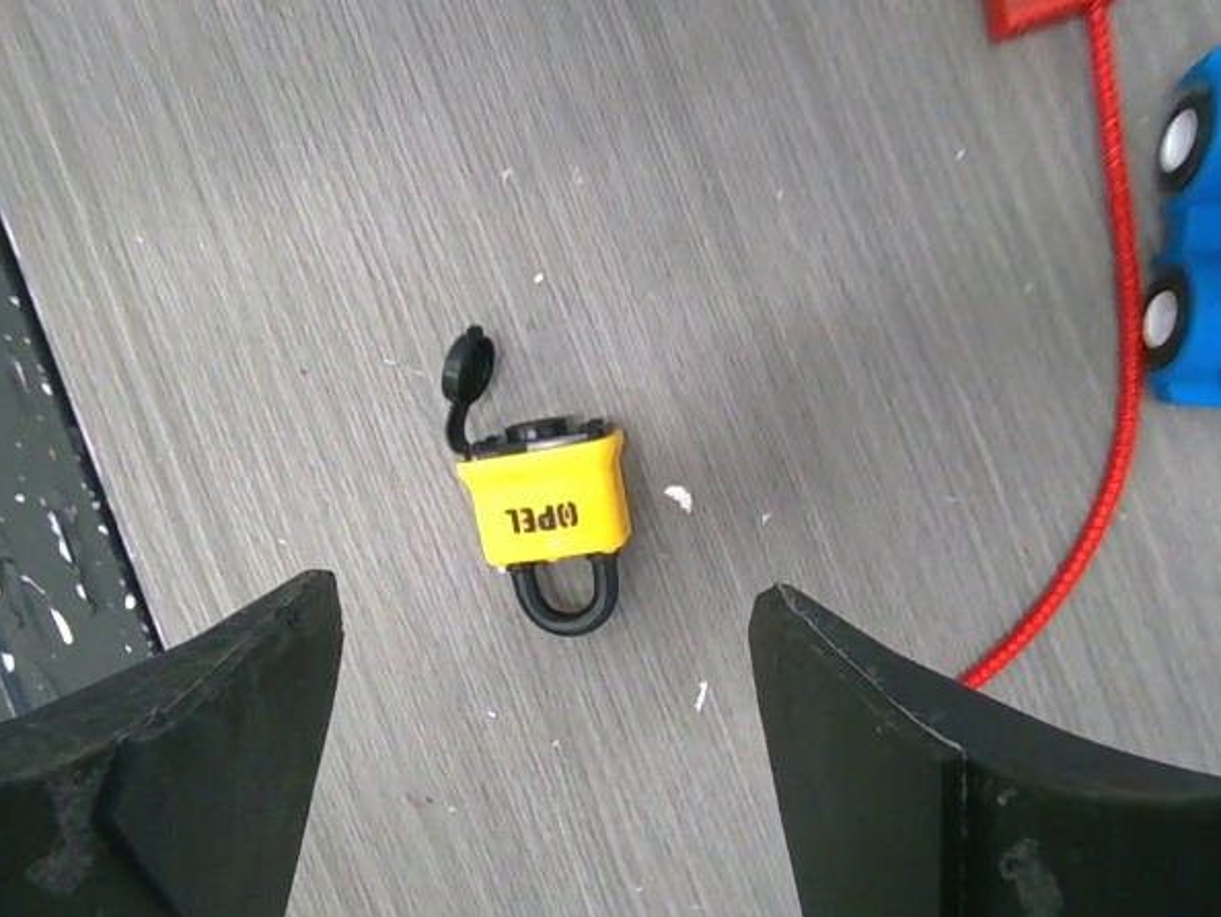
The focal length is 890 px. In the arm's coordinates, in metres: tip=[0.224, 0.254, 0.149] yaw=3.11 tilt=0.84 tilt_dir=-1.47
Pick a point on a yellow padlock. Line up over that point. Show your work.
Yellow padlock: pixel (541, 473)
Spot straight below the gripper: (608, 532)
Offset right in the picture ≈ -0.019 m
Offset up in the picture ≈ 0.017 m
Picture right, in the arm's axes = (cos(yaw), sin(yaw)) = (cos(3.11), sin(3.11)) = (-1.000, 0.032)
Picture up, in the arm's axes = (-sin(yaw), cos(yaw)) = (-0.032, -1.000)
Move = offset right * picture right + offset up * picture up = -0.019 * (-1.000, 0.032) + 0.017 * (-0.032, -1.000) = (0.018, -0.018) m
Target = tip + move = (0.224, 0.254) + (0.018, -0.018) = (0.242, 0.236) m
Distance to move = sqrt(0.018^2 + (-0.018)^2) = 0.025 m
Already lined up (within 0.02 m)? 0.025 >= 0.02, so no
